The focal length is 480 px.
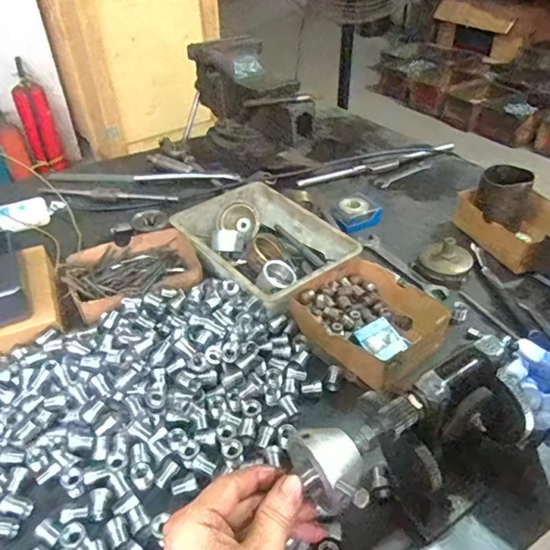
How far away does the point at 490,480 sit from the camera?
0.466m

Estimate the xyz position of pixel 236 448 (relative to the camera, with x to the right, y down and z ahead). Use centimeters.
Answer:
(-3.9, 17.6, 48.2)

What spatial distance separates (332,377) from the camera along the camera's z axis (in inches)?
21.73

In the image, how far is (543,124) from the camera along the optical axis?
8.060 ft

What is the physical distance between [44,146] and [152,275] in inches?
72.57

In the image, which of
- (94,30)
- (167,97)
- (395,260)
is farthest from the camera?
(167,97)

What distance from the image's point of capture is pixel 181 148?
3.359ft

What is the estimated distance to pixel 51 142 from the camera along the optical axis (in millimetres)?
2207

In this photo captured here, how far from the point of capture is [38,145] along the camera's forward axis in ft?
7.140

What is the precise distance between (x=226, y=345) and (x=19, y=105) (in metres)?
1.993

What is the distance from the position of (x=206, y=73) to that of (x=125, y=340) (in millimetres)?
775

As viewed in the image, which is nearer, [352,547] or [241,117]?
[352,547]

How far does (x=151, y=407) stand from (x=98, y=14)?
5.921ft

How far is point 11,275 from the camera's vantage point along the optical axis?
57.6cm

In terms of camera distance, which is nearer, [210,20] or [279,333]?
[279,333]

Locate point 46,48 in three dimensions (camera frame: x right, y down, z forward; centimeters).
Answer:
(-98.7, -98.1, 206.3)

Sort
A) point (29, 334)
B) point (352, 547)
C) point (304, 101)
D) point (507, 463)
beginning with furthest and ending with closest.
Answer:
point (304, 101) > point (29, 334) > point (507, 463) > point (352, 547)

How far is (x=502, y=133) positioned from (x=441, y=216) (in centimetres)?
198.9

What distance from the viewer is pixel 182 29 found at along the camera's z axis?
2019 millimetres

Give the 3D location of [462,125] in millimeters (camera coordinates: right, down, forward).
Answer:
(1021, -815, 2598)

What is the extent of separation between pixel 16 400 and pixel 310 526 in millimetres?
368

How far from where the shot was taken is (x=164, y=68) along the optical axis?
6.572 feet
